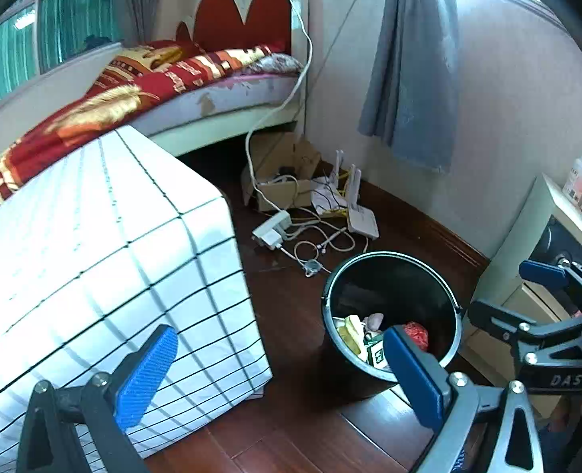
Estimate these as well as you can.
camera range to the black round bin at x=437, y=304 - 38.4cm.
nearer to lens (the white checked cloth at x=97, y=272 / the surface at x=271, y=438) - The white checked cloth at x=97, y=272.
far object the surface at x=238, y=391 vs the surface at x=384, y=235 - The surface at x=384, y=235.
depth reading for the surface at x=217, y=124 - 74.6cm.
depth reading for the surface at x=80, y=154 - 36.2cm.
sensor-to-surface at x=352, y=451 distance - 34.8cm.
the surface at x=265, y=255 distance from lens - 74.7cm.
